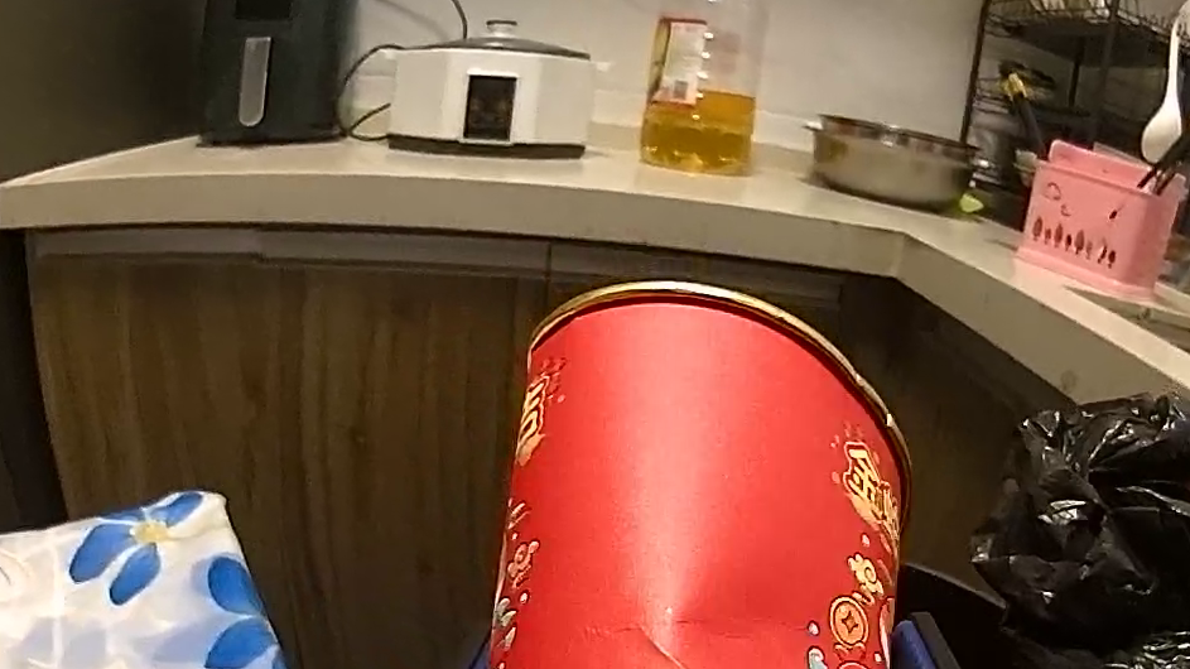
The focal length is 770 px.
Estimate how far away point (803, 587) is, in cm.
9.8
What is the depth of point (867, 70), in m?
1.181
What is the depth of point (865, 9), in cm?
113.2
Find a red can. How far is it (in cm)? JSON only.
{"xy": [709, 481], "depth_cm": 10.3}
